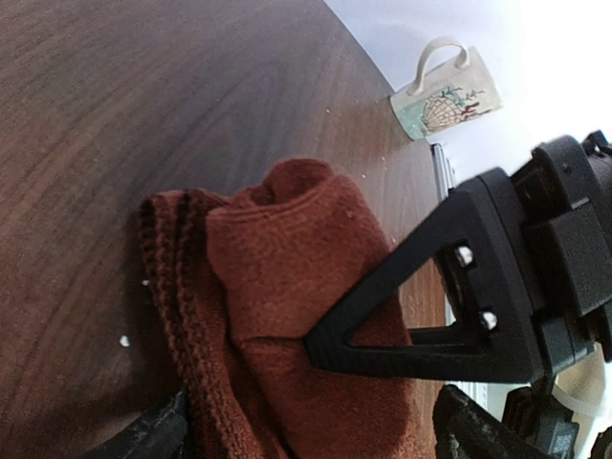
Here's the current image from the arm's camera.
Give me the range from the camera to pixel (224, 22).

0.171 metres.

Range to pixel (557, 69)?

0.366 metres.

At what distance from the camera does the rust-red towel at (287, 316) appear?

0.098 metres.

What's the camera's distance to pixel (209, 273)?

0.105 metres.

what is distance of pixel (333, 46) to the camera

0.305 metres.

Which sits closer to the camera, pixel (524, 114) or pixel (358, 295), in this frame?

Pixel (358, 295).

